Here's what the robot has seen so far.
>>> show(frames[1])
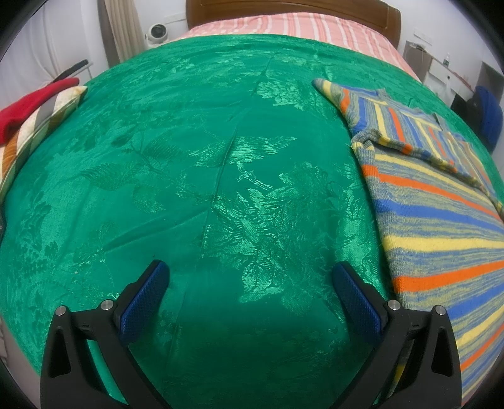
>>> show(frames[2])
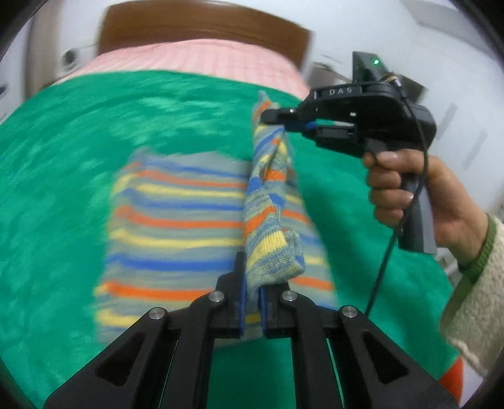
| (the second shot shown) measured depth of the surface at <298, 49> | 123.8 cm. |
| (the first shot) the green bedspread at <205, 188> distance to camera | 12.3 cm. |
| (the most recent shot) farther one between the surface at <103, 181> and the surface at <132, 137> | The surface at <132, 137>. |
